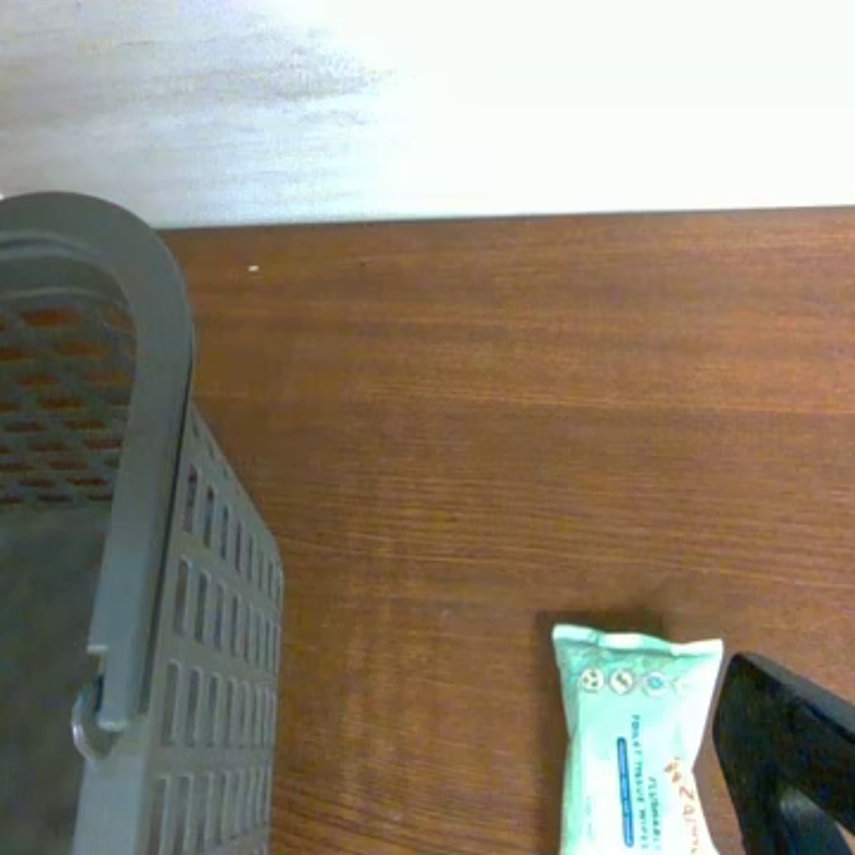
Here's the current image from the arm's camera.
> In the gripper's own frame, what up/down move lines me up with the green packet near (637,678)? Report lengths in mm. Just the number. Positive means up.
-217
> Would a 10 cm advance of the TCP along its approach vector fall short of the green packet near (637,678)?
Yep
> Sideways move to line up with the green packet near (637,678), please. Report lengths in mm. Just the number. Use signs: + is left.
-152
